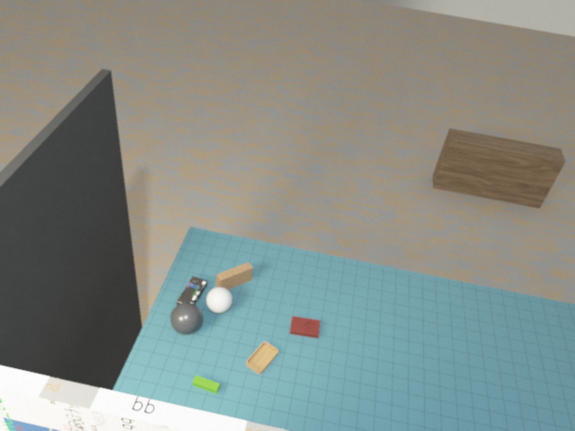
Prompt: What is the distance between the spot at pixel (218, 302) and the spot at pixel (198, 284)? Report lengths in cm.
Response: 9.1 cm.

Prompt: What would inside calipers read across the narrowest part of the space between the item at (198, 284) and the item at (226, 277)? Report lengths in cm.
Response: 2.1 cm.

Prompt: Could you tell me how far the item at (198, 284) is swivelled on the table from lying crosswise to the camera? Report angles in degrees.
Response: 72 deg.

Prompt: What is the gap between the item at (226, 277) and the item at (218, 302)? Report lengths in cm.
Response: 1.5 cm.

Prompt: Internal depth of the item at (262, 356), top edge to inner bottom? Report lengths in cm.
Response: 0.8 cm.

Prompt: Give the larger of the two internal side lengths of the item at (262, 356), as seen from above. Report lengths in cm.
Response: 6.3 cm.

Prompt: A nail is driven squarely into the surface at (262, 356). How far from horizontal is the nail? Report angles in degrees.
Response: 90 deg.

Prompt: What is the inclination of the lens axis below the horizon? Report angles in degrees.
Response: 41 deg.

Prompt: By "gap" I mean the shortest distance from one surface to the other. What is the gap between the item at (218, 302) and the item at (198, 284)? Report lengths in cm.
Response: 2.4 cm.

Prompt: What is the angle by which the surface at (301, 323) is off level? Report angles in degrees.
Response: 1 deg.

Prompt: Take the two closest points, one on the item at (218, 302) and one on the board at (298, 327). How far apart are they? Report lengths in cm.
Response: 13.6 cm.

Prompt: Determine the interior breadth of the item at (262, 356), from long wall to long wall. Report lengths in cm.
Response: 3.6 cm.

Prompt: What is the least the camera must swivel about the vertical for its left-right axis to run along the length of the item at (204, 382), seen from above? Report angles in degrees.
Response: 18 deg.

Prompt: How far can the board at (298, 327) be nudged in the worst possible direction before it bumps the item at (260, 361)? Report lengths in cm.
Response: 5.4 cm.

